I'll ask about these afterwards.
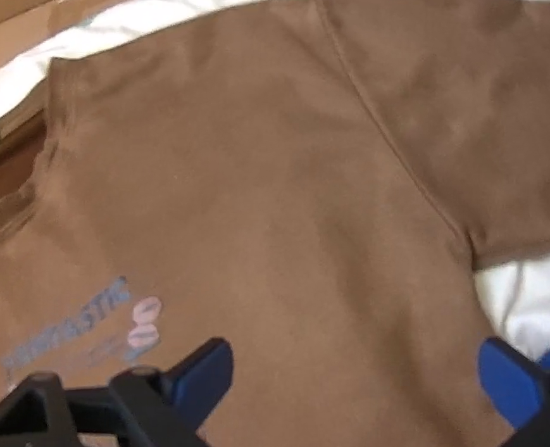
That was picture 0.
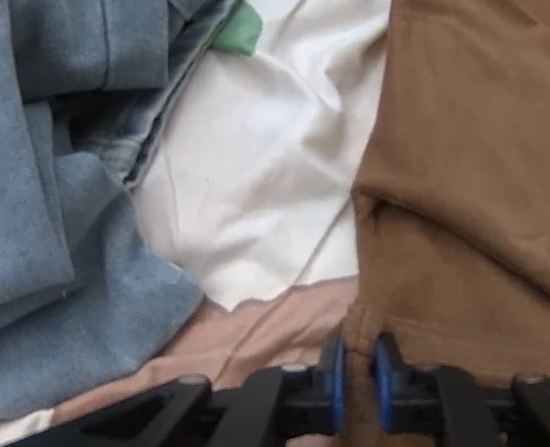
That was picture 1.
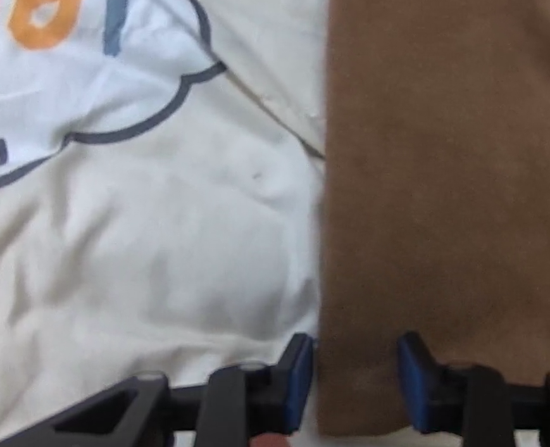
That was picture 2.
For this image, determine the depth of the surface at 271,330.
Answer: 6.2 in
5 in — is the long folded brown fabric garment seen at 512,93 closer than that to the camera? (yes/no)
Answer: no
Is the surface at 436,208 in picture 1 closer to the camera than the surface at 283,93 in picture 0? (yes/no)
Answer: yes
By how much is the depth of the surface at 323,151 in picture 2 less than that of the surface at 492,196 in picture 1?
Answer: 1.3 in
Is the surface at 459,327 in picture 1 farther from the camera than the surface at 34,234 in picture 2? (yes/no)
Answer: yes
